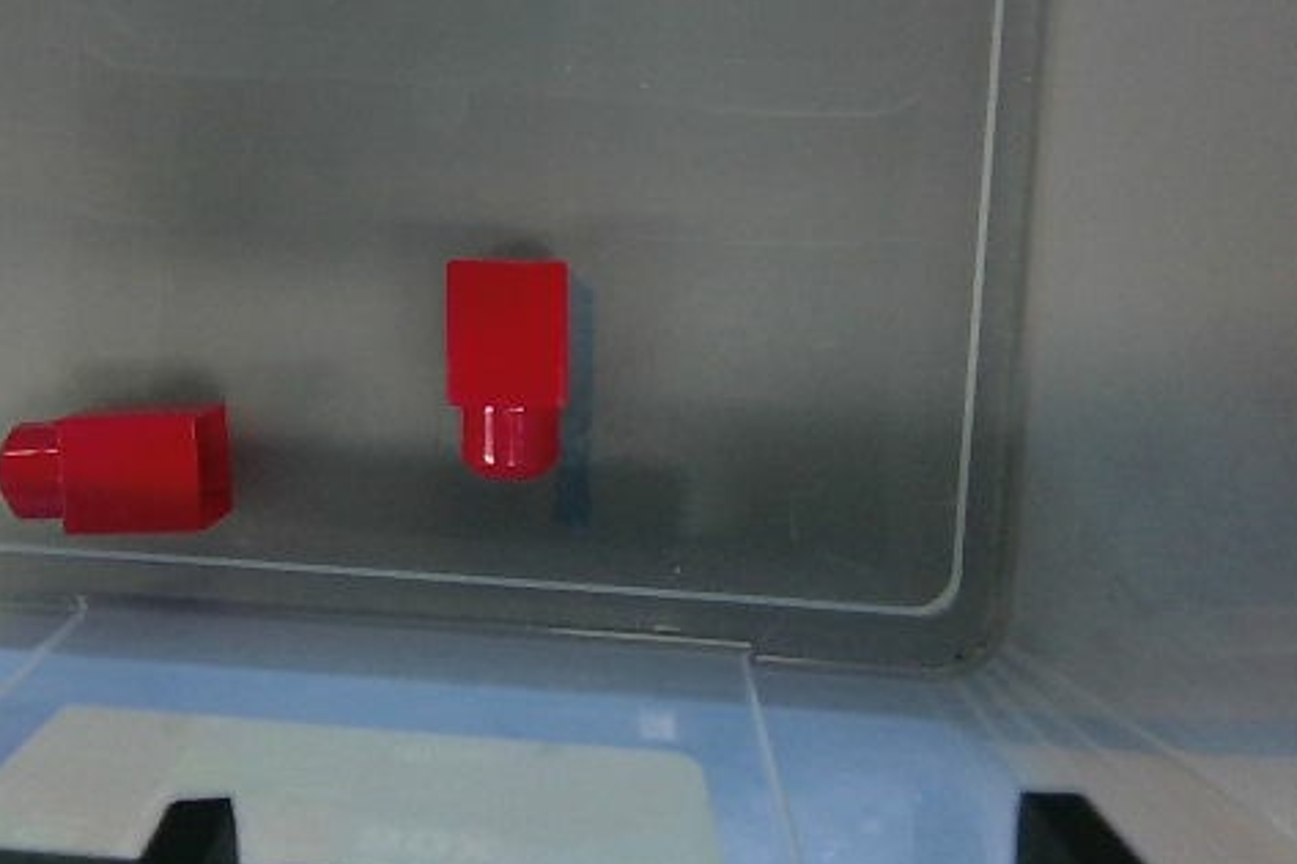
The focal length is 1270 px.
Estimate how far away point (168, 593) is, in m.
0.339
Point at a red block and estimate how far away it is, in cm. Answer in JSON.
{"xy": [108, 473], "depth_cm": 31.6}
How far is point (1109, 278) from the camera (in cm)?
32.6
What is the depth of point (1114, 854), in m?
0.129
